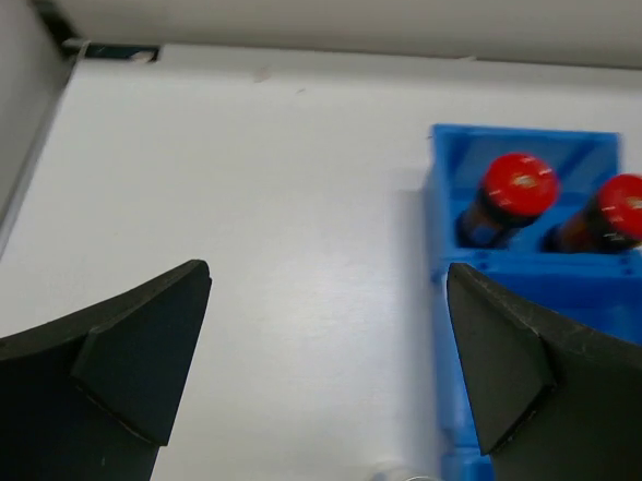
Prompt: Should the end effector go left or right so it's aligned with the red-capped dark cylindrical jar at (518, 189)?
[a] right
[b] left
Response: a

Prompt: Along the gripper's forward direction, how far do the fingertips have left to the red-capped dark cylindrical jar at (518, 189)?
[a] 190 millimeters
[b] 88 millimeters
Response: a

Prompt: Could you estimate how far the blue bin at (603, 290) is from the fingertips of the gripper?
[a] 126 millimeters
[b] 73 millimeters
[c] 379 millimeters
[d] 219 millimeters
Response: c

